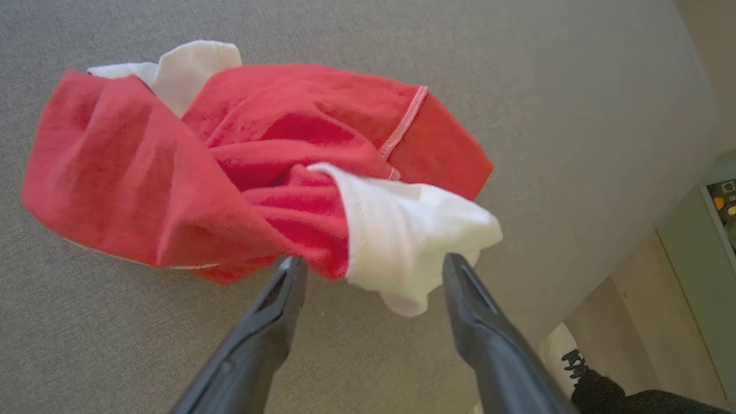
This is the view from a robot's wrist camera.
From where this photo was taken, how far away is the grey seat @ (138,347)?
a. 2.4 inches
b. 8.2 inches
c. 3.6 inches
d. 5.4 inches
b.
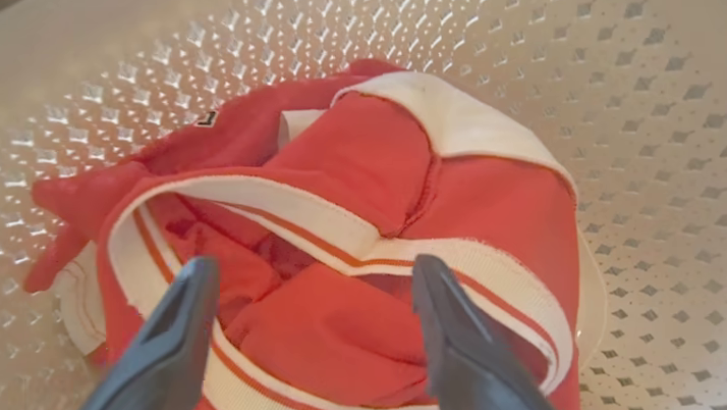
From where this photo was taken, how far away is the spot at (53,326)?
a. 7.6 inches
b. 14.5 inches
a.
